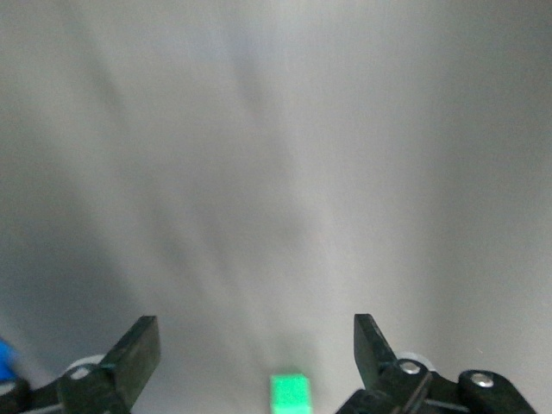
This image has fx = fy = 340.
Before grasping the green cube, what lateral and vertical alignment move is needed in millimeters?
About 23mm right and 140mm down.

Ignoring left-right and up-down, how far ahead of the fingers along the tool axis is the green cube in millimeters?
That'd be 165mm.

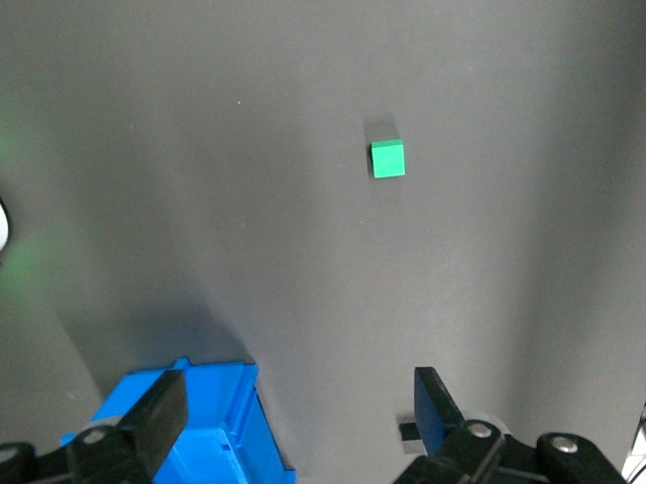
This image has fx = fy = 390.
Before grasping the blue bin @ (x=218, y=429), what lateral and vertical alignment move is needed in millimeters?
About 129mm left and 203mm down.

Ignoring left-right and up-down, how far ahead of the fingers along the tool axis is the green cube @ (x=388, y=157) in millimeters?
That'd be 294mm.

